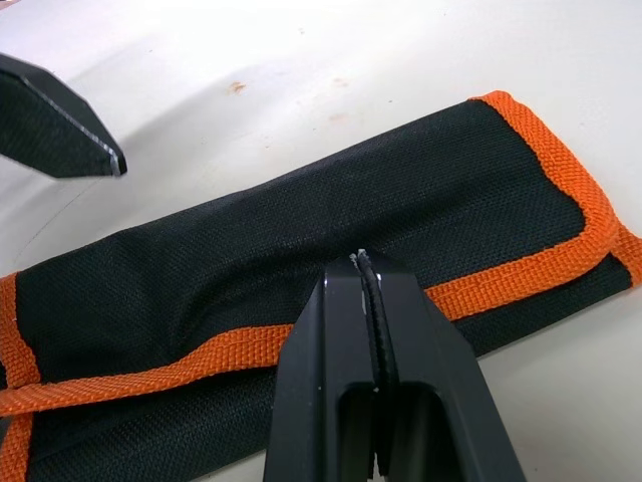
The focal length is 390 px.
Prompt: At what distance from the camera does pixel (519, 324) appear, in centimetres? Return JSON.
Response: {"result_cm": 9.2}

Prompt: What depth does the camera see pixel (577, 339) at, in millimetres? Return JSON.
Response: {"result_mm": 91}

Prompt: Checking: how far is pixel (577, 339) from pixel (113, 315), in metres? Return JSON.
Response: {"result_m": 0.119}

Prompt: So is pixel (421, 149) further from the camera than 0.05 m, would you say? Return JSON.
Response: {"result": true}

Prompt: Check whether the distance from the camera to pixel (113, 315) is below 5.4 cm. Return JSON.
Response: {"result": false}

